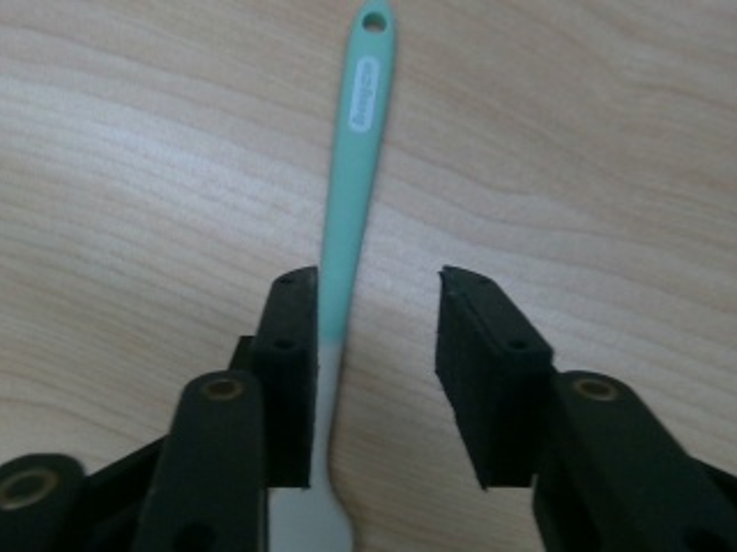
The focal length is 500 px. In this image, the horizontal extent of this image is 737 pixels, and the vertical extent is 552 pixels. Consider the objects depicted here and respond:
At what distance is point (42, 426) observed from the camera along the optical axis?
0.474 feet

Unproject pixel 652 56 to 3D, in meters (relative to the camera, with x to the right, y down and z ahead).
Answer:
(0.094, -0.073, 0.170)

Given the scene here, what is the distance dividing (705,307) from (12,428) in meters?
0.218

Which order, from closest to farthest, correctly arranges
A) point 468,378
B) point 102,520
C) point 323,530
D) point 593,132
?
point 102,520, point 468,378, point 323,530, point 593,132

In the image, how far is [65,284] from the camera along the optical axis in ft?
0.487

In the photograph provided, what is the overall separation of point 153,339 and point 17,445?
5.1 centimetres

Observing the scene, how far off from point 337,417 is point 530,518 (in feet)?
0.216

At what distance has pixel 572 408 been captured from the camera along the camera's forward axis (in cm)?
6.8

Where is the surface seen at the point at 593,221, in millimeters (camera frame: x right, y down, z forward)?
(71, -17, 164)

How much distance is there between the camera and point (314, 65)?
0.528 feet

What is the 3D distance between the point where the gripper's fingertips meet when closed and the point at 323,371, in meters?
0.046

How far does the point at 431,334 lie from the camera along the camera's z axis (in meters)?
0.157

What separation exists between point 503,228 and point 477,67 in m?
0.053

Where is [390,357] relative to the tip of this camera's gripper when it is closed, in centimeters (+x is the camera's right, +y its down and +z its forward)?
(0.5, 1.9, 4.3)

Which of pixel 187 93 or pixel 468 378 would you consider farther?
pixel 187 93

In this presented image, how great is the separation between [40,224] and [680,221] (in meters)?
0.203

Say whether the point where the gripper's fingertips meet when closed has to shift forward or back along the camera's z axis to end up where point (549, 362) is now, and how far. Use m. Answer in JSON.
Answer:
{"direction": "back", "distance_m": 0.038}

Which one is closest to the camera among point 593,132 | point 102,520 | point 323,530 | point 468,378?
point 102,520

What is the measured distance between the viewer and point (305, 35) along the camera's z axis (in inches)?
6.35

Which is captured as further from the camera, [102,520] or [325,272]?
[325,272]

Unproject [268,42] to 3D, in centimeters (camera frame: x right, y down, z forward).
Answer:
(-3.3, -7.6, 16.0)

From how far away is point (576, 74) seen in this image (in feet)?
0.549

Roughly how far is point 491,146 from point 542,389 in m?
0.107

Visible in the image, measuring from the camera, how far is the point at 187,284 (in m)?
0.152

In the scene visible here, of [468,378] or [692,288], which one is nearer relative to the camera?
[468,378]

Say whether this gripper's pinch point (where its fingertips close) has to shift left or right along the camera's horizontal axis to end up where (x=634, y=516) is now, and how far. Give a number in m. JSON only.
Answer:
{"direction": "right", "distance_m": 0.024}

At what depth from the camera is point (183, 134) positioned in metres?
0.156
